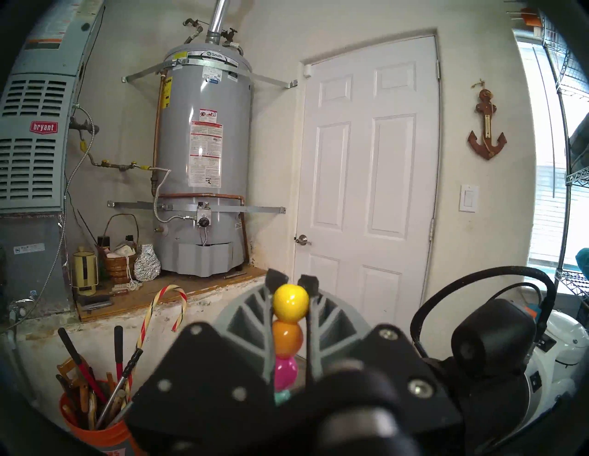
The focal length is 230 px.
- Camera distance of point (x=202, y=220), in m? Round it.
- ~1.22 m
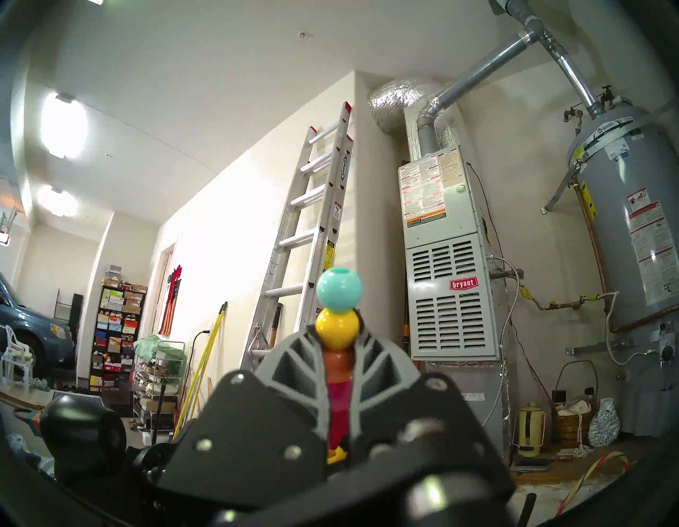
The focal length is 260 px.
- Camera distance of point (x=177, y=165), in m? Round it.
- ~3.10 m
